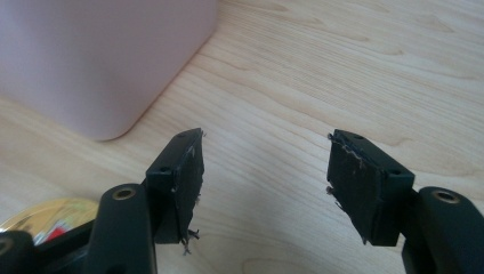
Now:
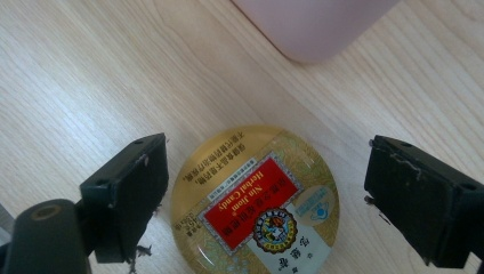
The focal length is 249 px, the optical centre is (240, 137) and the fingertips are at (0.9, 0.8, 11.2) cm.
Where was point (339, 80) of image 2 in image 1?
[146, 143]
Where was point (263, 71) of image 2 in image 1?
[76, 157]
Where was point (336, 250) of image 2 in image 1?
out of view
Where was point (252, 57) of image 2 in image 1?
[65, 150]
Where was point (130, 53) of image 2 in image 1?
out of view
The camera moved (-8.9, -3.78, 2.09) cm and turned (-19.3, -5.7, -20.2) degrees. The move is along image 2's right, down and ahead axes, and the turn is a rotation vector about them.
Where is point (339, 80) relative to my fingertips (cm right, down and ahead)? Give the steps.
In image 1: (146, 143)
Lens distortion: small
With the camera's turn undone = (146, 143) rotated by (19.3, 5.7, 20.2) degrees = (186, 29)
Shift in x = 186 - 339 = -153 px
Pixels from centre = 186 - 240 = -54 px
Depth = (focal length · move right - pixels from centre · move ahead) / shift = (249 · (-8.9) - (-54) · 2.09) / (-153) = (-2216.1 - (-112.86)) / (-153) = -2103.24 / (-153) = 13.7 cm
Right of the camera = (x - centre x) · depth / focal length = (339 - 240) · 13.7 / 249 = 5.4 cm
Down from the camera = (y - centre y) · depth / focal length = (80 - 137) · 13.7 / 249 = -3.1 cm
From the fingertips = (right, down, depth) - fingertips = (5.4, -3.1, 13.7) - (0.9, 0.8, 11.2) = (4.5, -3.9, 2.5) cm
If I closed now, would that point be between the fingertips? no
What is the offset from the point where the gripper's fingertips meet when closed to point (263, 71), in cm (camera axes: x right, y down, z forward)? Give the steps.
In image 1: (76, 157)
Lens distortion: small
With the camera's turn undone = (76, 157) rotated by (19.3, 5.7, 20.2) degrees = (118, 19)
Shift in x = 118 - 263 = -145 px
Pixels from centre = 118 - 240 = -122 px
Depth = (focal length · move right - pixels from centre · move ahead) / shift = (249 · (-8.9) - (-122) · 2.09) / (-145) = (-2216.1 - (-254.98)) / (-145) = -1961.12 / (-145) = 13.5 cm
Right of the camera = (x - centre x) · depth / focal length = (263 - 240) · 13.5 / 249 = 1.2 cm
Down from the camera = (y - centre y) · depth / focal length = (71 - 137) · 13.5 / 249 = -3.6 cm
From the fingertips = (right, down, depth) - fingertips = (1.2, -3.6, 13.5) - (0.9, 0.8, 11.2) = (0.3, -4.4, 2.3) cm
If I closed now, would that point be between the fingertips? no
